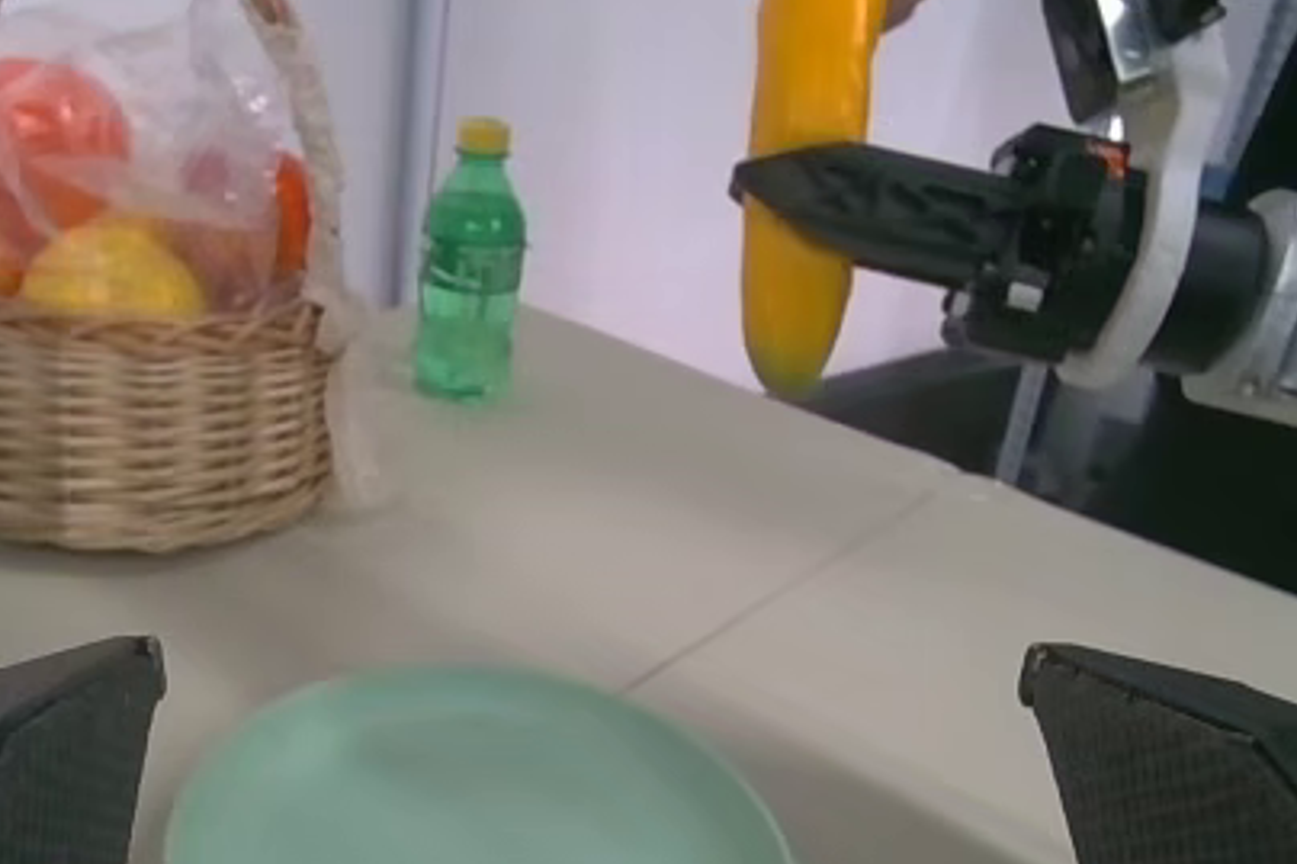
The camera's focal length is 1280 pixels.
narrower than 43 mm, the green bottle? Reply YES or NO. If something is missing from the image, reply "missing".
NO
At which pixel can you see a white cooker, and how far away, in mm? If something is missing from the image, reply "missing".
missing
